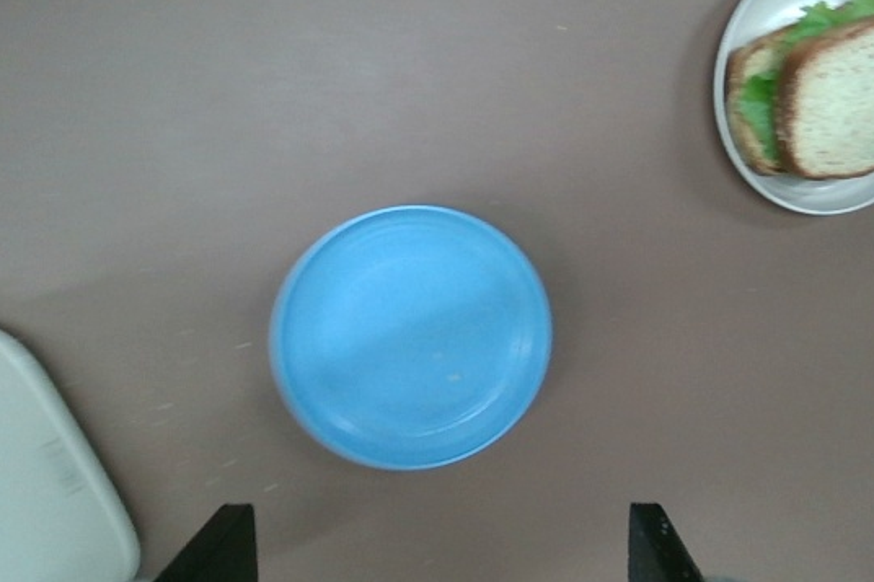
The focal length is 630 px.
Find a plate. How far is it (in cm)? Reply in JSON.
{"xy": [411, 326], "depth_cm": 47.5}
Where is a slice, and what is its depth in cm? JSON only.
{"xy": [868, 90], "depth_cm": 43.7}
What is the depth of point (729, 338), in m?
0.53
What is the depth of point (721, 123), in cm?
47.7
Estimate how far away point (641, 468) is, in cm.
54.0
